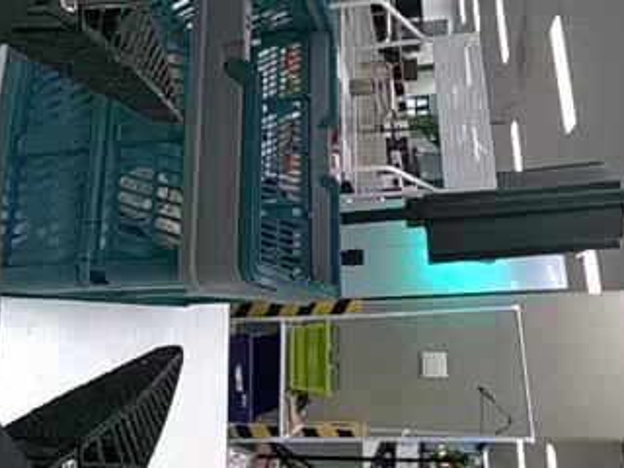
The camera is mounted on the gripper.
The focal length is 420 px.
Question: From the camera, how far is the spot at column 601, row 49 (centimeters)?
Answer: 319

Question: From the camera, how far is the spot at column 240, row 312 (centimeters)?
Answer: 252

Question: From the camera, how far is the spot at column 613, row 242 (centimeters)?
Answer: 147

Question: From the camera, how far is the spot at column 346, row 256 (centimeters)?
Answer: 187

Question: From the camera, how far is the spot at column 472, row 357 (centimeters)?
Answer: 209

